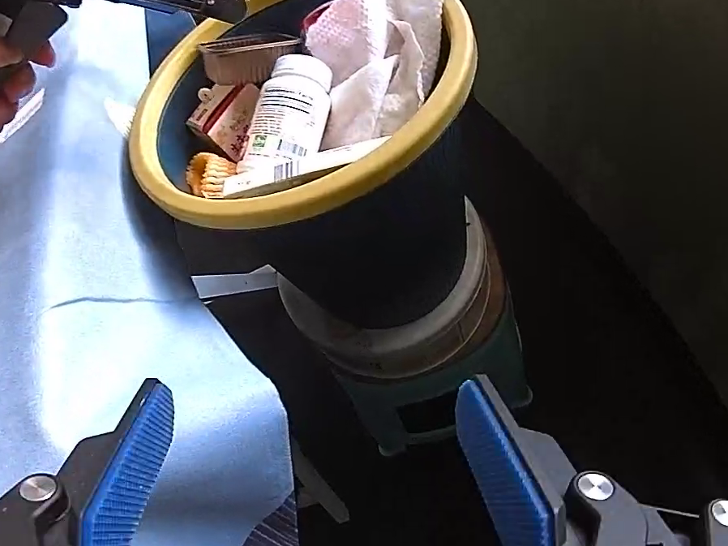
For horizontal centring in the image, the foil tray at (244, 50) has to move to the right.
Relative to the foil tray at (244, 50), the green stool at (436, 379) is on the right in the image.
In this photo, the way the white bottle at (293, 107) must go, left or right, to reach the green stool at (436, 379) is right.
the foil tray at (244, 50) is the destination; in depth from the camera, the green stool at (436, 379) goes closer
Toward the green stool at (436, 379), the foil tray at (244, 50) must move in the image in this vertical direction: down.
